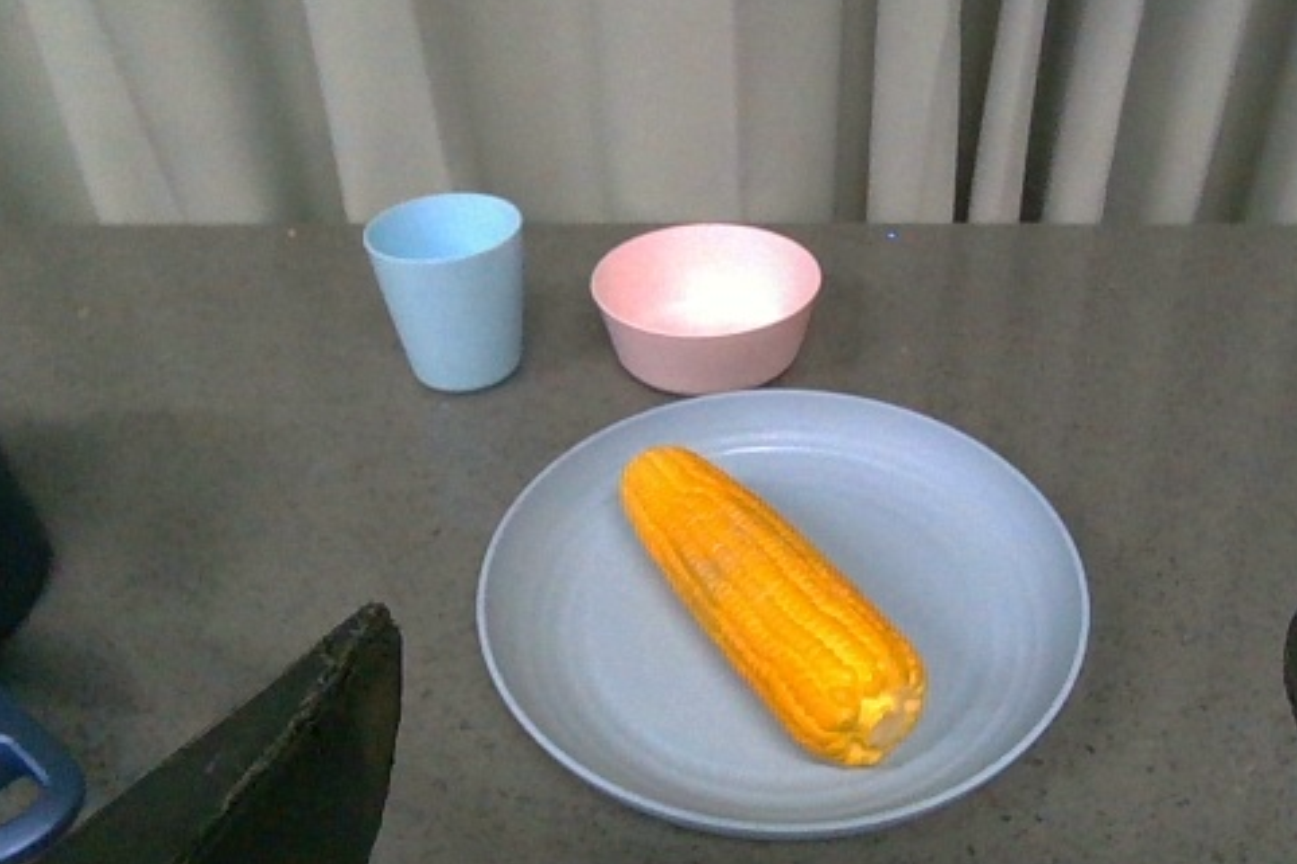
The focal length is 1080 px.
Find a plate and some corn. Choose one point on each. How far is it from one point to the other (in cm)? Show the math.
Plate: pixel (604, 666), depth ≈ 39.5 cm
Corn: pixel (800, 633), depth ≈ 35.4 cm
Offset across the image ≈ 7.4 cm
Depth offset = 39.5 - 35.4 = 4.1 cm
Distance = √(offset across the image² + depth offset²) = √(7.4² + 4.1²) = 8.5 cm
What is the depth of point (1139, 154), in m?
0.726
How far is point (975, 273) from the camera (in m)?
0.673
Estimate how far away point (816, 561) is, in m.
0.382
